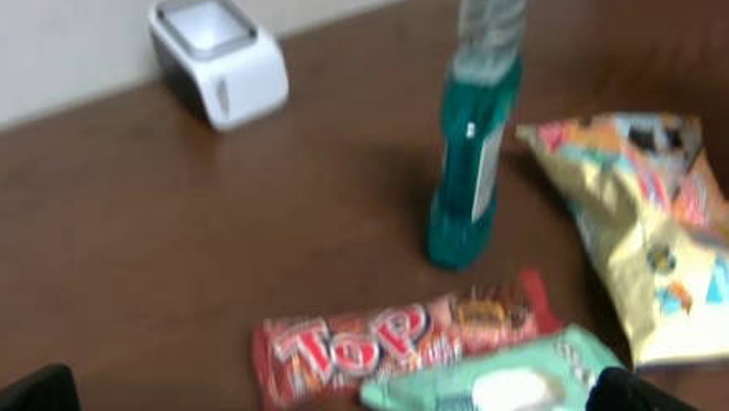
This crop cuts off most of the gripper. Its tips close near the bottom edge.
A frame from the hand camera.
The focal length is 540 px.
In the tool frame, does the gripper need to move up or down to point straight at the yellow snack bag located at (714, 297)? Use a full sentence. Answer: For pointing at the yellow snack bag located at (714, 297), the required vertical shift in the end effector's frame is down.
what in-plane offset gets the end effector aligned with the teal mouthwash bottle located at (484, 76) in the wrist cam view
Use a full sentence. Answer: Depth aside, aligning with the teal mouthwash bottle located at (484, 76) needs a move of 7.9 centimetres right and 1.3 centimetres up.
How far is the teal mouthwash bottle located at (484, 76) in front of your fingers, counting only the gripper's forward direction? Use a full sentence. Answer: Along the gripper's pointing direction, the teal mouthwash bottle located at (484, 76) lies ahead of the fingertips by 20.1 centimetres.
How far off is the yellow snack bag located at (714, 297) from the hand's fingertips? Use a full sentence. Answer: The Euclidean distance from the gripper fingertips to the yellow snack bag located at (714, 297) is 25.5 centimetres.
